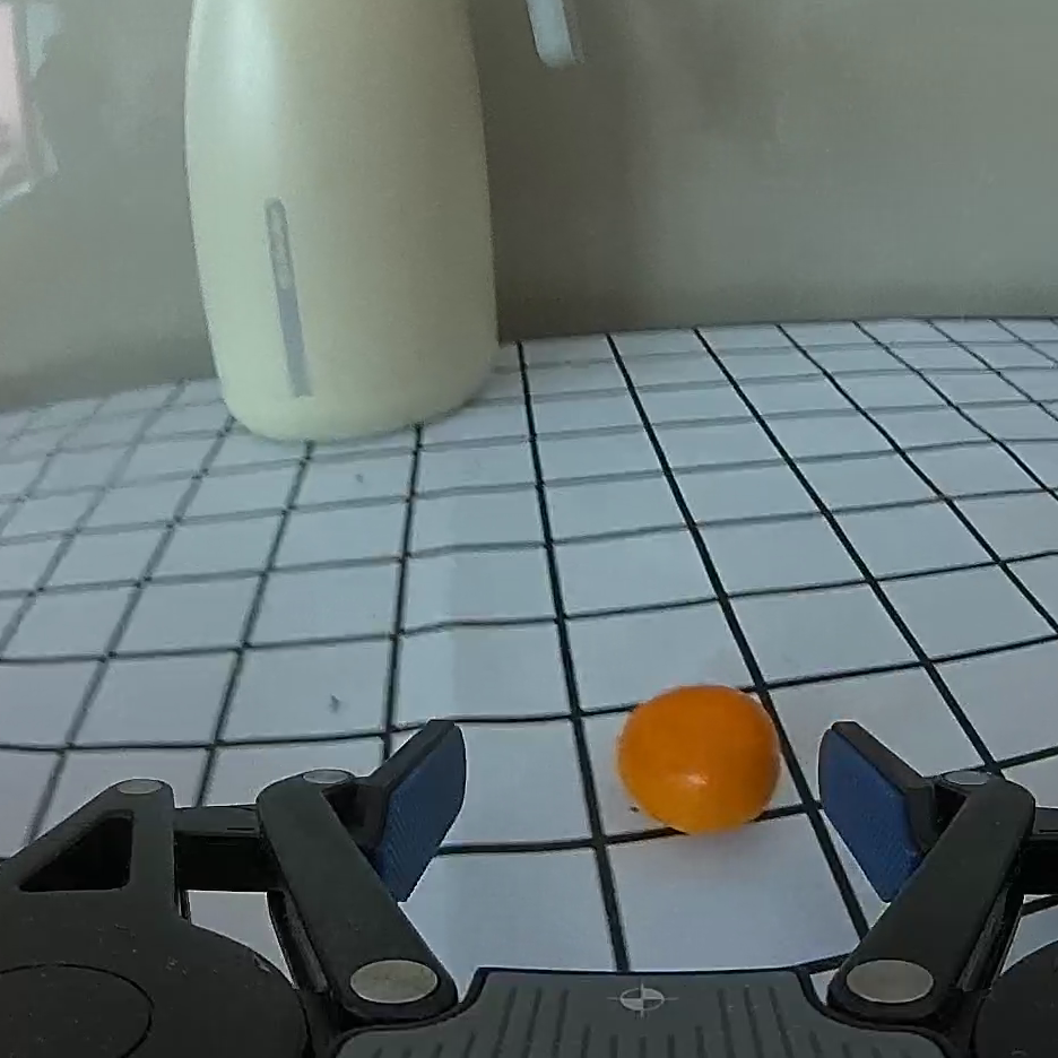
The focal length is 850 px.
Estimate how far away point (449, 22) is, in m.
0.285
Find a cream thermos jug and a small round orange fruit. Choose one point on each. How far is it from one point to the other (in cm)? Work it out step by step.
Cream thermos jug: pixel (332, 93), depth: about 26.6 cm
Small round orange fruit: pixel (696, 755), depth: about 16.1 cm
Gap across the image: about 24.1 cm
Depth gap = 26.6 - 16.1 = 10.5 cm
Total distance = sqrt(gap across the image^2 + depth gap^2) = sqrt(24.1^2 + 10.5^2) = 26.3 cm
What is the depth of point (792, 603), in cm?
24.1
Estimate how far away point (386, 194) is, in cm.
29.2
